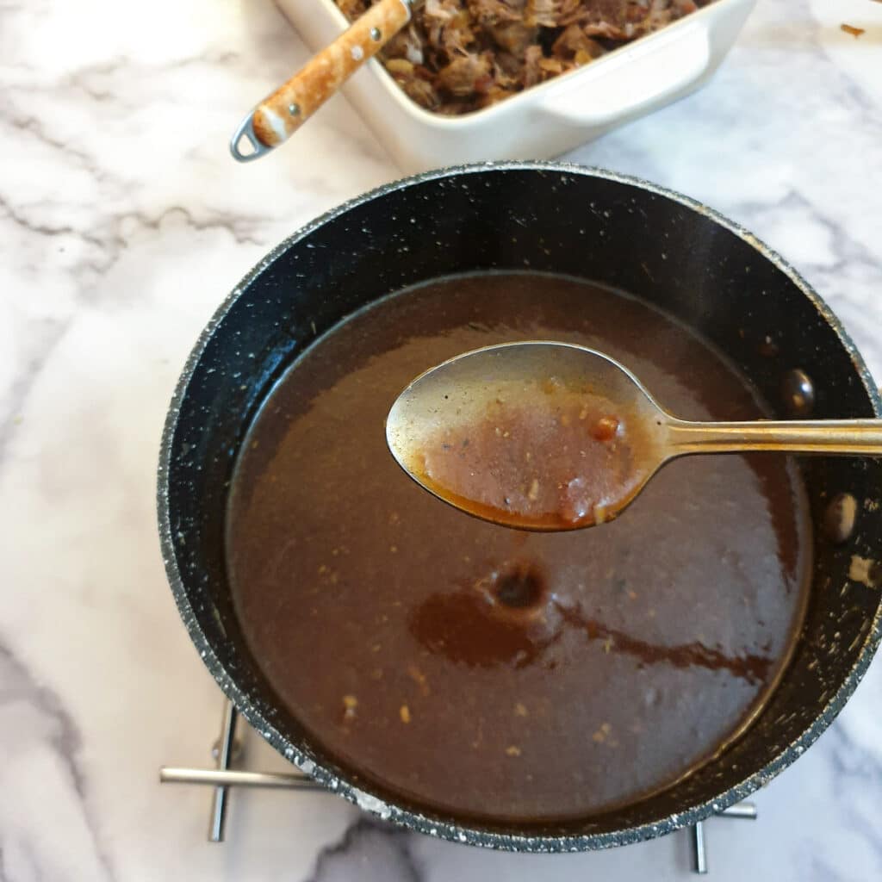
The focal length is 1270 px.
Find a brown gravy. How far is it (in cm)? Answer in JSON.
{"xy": [497, 600], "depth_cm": 41.9}
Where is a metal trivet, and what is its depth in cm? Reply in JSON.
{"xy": [301, 781], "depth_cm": 41.4}
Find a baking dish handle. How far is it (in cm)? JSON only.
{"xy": [634, 77], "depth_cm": 46.5}
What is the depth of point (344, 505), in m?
0.437
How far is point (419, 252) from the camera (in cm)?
46.9
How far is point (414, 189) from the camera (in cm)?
43.9
